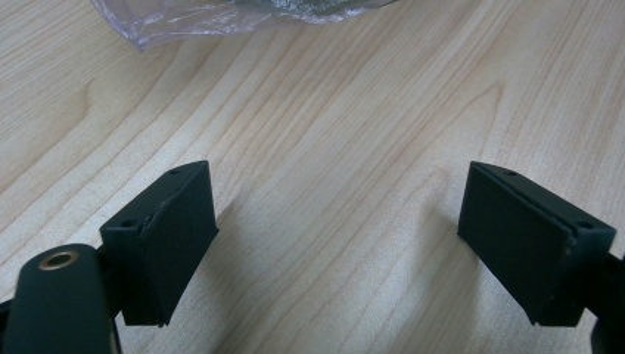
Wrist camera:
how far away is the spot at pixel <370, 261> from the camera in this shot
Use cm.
9.9

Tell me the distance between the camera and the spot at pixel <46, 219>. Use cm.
10.5

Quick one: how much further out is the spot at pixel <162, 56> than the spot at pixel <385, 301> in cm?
4.2

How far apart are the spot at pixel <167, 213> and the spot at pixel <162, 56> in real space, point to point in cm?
9.4

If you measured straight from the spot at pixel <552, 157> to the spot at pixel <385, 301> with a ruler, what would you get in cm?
8.1

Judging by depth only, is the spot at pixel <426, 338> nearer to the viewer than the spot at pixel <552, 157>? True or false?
true

